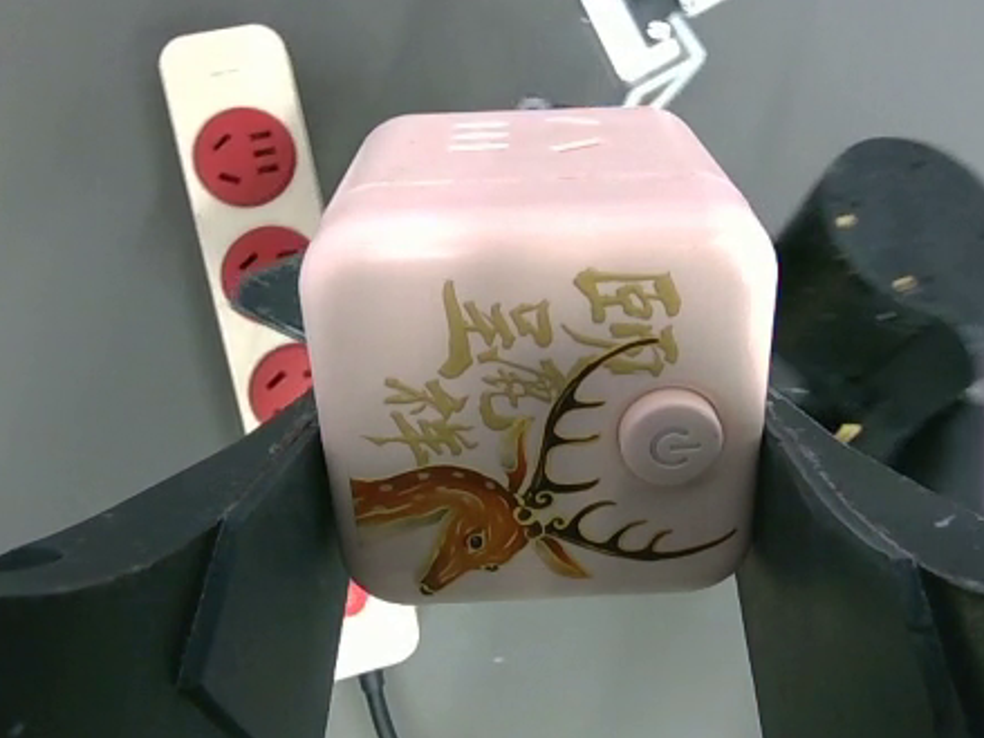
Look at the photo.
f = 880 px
(1) Would you mind estimating how wide the pink cube plug is?
Solution: about 5.5 centimetres
(2) Camera-to-pink cube plug range?
Solution: about 10.3 centimetres
